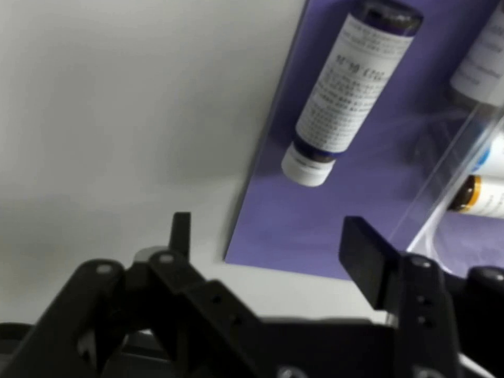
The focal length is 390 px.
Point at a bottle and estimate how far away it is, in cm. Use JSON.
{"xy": [381, 24], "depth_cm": 13.1}
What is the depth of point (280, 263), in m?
0.256
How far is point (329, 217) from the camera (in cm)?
22.3
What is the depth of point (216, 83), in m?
0.173
